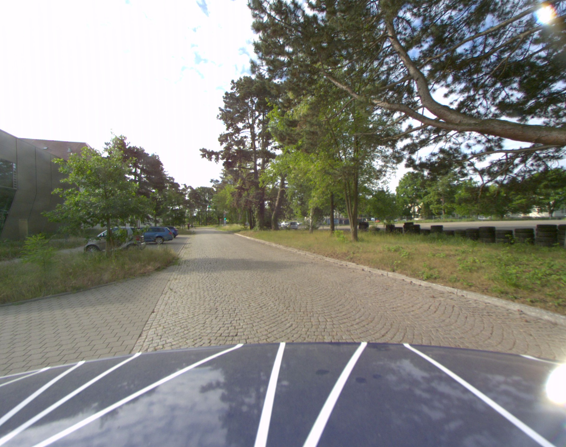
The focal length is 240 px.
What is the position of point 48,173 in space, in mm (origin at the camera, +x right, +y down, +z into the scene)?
(-26736, -5631, 27415)

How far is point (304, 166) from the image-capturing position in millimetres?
13871

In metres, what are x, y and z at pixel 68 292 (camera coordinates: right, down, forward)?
(-5.03, 1.61, 5.63)

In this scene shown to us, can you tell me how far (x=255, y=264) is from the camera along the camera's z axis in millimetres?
9779

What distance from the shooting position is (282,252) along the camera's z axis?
13.9 meters

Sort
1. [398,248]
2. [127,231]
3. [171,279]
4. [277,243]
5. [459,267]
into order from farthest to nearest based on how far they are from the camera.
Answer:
1. [277,243]
2. [127,231]
3. [398,248]
4. [171,279]
5. [459,267]

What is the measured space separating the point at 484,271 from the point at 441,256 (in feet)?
7.01

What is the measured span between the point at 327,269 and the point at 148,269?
6.33 metres

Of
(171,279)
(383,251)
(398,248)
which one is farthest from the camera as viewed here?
(398,248)

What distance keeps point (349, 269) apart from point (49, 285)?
845 centimetres

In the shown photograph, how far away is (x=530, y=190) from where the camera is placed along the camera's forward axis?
8.61 metres

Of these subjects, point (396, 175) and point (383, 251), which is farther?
point (396, 175)

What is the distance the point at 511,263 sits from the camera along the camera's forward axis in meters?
6.72

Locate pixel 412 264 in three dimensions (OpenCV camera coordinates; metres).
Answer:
(4.01, 1.28, 7.46)

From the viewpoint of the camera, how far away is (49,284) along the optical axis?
6057 mm

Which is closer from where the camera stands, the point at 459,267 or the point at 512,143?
the point at 512,143

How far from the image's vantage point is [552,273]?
18.6 ft

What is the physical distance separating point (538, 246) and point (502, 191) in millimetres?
3165

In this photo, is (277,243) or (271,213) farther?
(271,213)

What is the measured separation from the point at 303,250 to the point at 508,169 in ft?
29.7

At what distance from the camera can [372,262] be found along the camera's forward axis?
27.1 ft

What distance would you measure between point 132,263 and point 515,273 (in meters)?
11.7

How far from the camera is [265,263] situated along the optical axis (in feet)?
32.2
